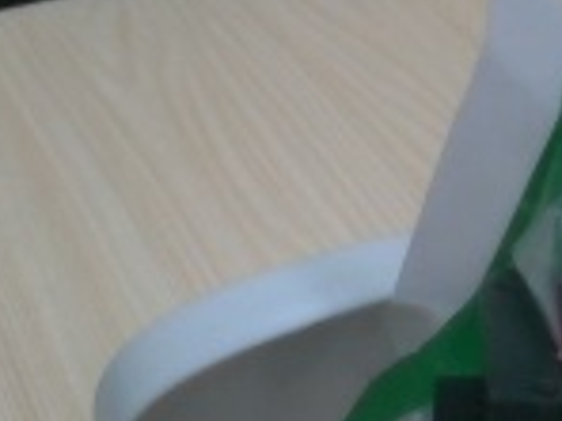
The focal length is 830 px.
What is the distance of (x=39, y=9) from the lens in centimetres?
47.5

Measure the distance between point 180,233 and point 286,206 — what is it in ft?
0.15

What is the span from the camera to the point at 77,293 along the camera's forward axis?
0.35 meters

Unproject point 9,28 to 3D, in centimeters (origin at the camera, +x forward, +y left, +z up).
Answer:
(46.2, 13.0, 9.0)

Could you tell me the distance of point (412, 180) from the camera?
1.257 ft

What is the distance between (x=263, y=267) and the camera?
35.2 centimetres

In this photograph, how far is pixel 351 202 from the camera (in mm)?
374

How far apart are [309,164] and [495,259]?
0.966 ft

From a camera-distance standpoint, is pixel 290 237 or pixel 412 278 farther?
pixel 290 237

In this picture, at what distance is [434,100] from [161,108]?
0.13 m

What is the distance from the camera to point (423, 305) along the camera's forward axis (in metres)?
0.10

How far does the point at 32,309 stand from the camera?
34.3 centimetres

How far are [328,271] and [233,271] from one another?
0.23m

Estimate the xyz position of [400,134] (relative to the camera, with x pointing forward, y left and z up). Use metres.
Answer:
(0.404, -0.059, 0.037)

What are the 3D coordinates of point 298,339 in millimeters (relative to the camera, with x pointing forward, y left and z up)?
(117, -3, -18)

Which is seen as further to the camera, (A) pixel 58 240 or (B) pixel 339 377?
(A) pixel 58 240

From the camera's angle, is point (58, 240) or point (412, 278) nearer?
point (412, 278)

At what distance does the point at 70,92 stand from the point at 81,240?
0.09 meters

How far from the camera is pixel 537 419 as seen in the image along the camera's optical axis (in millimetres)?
75

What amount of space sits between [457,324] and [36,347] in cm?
26.0

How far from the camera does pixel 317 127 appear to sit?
1.338 ft
